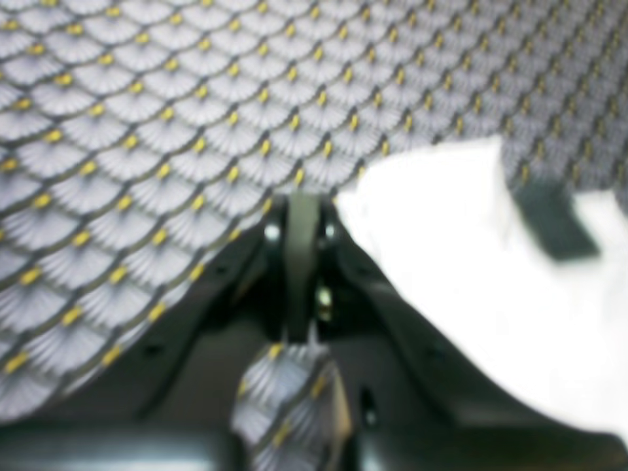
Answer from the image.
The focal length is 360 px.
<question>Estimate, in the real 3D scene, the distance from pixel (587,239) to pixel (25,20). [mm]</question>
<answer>About 386mm.</answer>
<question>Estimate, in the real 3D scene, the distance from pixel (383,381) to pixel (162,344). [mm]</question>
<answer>About 43mm.</answer>
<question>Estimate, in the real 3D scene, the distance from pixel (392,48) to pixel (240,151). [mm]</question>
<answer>About 140mm.</answer>
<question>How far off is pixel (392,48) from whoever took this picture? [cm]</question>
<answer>About 25.9cm.</answer>
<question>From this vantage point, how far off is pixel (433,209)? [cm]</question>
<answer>About 22.5cm.</answer>
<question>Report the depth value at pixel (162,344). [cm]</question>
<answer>About 6.3cm.</answer>
